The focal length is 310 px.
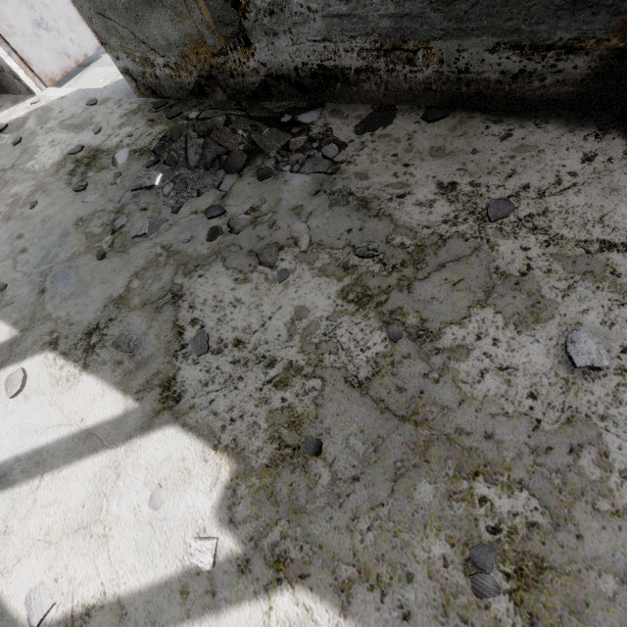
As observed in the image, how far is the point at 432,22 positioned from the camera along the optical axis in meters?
2.13

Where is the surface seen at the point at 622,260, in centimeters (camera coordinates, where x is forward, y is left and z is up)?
(165, -163, 28)

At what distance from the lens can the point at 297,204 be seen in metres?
2.42

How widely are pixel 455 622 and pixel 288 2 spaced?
3.81m

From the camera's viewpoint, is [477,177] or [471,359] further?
[477,177]

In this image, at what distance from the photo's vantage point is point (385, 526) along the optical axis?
1.37 m

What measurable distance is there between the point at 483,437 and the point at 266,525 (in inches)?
42.7

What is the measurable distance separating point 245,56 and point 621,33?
9.06ft

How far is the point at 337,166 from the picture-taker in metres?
2.51

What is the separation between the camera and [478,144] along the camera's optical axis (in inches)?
89.3

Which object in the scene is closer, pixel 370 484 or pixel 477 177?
pixel 370 484

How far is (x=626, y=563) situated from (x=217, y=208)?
2.99 metres

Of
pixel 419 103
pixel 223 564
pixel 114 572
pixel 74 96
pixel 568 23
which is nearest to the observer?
pixel 223 564

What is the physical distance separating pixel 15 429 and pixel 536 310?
3257mm

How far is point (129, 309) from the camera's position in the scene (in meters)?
2.33

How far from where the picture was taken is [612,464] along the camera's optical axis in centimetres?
128

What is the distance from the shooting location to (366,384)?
1.67 metres

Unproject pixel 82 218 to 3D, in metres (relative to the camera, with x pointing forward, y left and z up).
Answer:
(3.03, 2.23, 0.91)

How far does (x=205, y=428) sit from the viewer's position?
1.76 metres

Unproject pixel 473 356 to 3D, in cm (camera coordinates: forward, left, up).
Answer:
(160, -82, -22)

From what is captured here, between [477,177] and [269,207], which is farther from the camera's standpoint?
[269,207]

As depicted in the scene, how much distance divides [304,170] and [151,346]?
178 cm

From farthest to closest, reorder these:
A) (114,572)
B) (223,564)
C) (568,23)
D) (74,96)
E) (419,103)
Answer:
(74,96)
(419,103)
(568,23)
(114,572)
(223,564)
